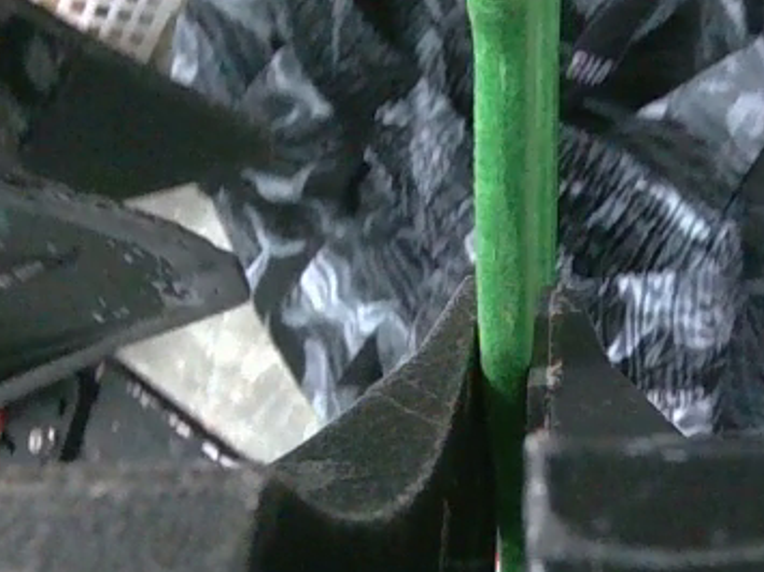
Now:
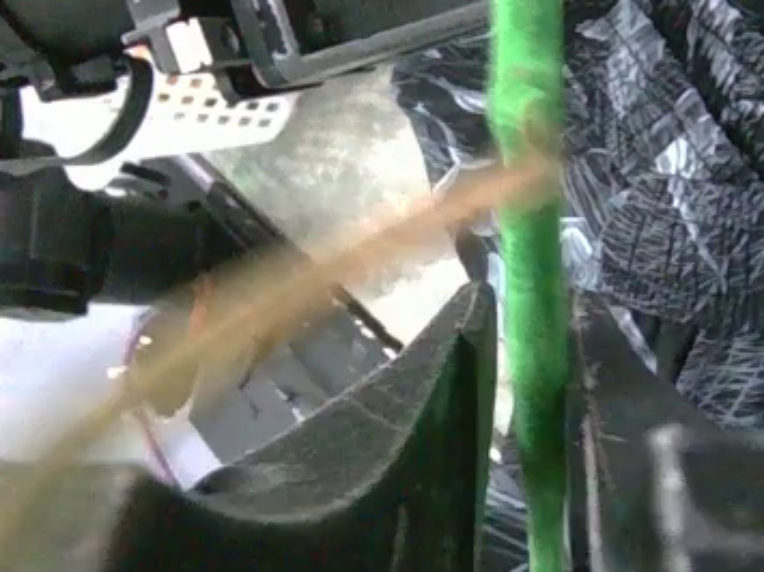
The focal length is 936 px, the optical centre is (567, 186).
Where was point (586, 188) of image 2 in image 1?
[398, 272]
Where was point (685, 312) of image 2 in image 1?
hidden
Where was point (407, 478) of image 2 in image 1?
on the gripper
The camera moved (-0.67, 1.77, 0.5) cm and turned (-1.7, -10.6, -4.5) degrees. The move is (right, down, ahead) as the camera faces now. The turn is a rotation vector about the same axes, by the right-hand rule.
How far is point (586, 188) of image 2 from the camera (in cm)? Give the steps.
Match in image 1: (398, 272)
Lens distortion: small
Corrected for the turn = (398, 272) rotated by (1.7, 10.6, 4.5) degrees = (568, 236)
Parallax in y = 236 - 188 = 48 px
Pixels from centre = 236 - 186 = 50 px
Depth = (focal length × move down - pixels from centre × move ahead) / parallax = (936 × 1.77 - 50 × 0.5) / 48 = (1656.72 - 25) / 48 = 1631.72 / 48 = 34.0 cm
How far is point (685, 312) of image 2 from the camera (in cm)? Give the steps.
Match in image 1: hidden, so can't triangulate
Estimated depth ≈ 26.0 cm
